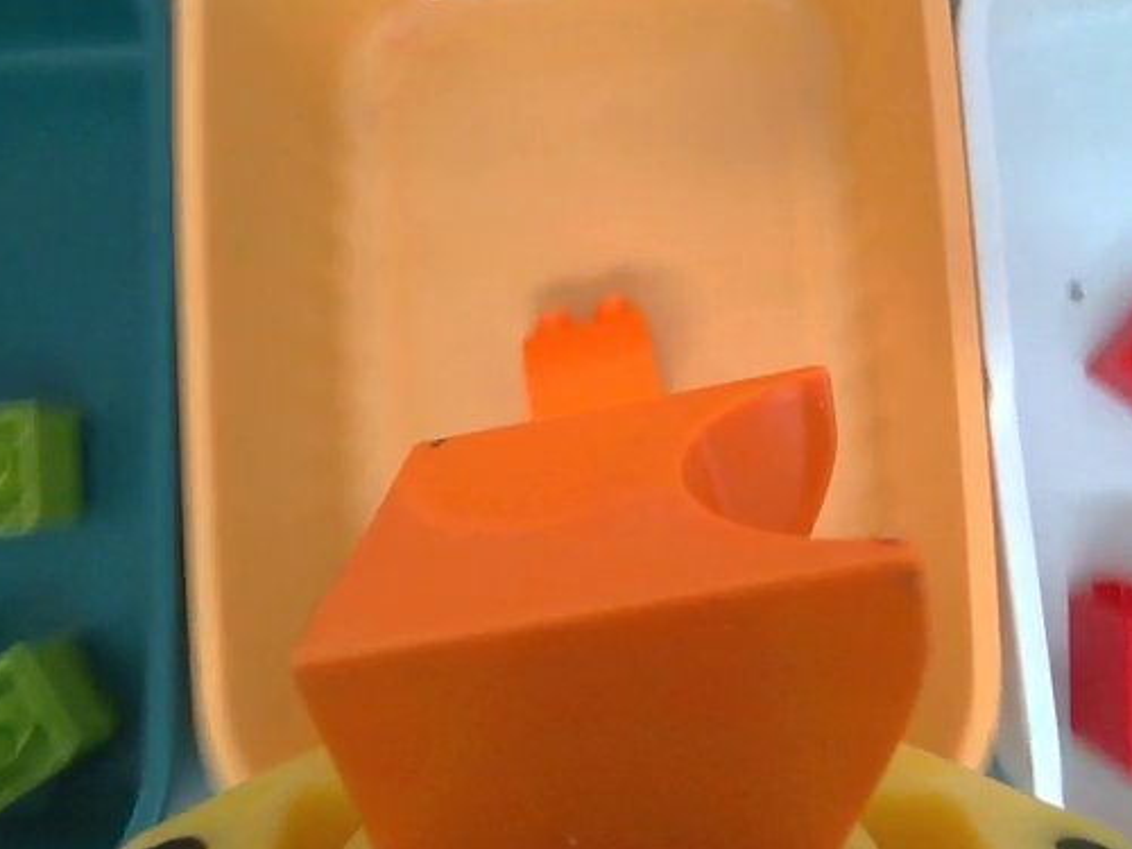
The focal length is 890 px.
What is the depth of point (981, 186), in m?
0.176
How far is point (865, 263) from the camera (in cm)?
22.8
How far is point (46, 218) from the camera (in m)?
0.258
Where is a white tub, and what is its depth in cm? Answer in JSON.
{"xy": [1115, 75], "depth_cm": 23.4}
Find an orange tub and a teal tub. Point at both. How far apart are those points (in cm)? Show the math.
Orange tub: pixel (232, 370), depth: about 19.5 cm
Teal tub: pixel (28, 143), depth: about 26.0 cm
Gap in the image plane: about 11.4 cm
Depth gap = 26.0 - 19.5 = 6.5 cm
Distance = sqrt(gap in the image plane^2 + depth gap^2) = sqrt(11.4^2 + 6.5^2) = 13.1 cm
